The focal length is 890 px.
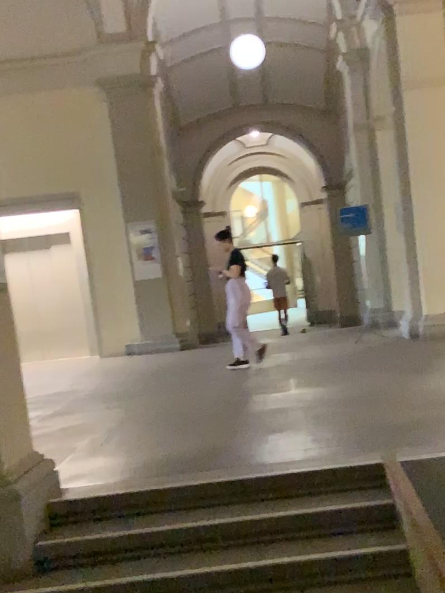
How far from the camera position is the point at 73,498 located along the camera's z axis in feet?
15.8

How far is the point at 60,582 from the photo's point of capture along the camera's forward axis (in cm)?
422

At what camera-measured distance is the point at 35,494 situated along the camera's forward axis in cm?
466

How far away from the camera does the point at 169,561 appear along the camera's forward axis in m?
4.30

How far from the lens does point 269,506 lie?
458cm

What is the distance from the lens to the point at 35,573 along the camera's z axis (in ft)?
14.3

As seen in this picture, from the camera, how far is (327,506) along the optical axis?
4.43 metres
